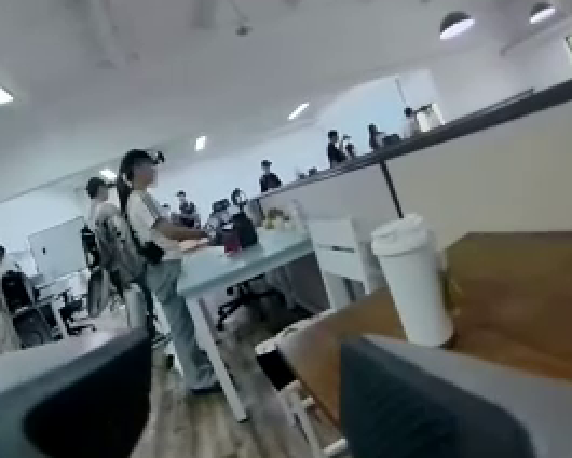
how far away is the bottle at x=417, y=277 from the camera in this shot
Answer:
Approx. 17.2in
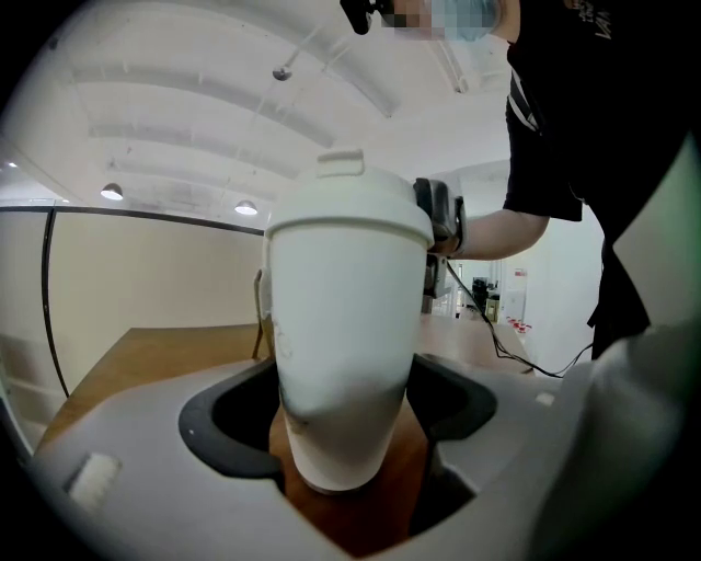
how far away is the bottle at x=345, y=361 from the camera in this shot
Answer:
Approx. 2.2in
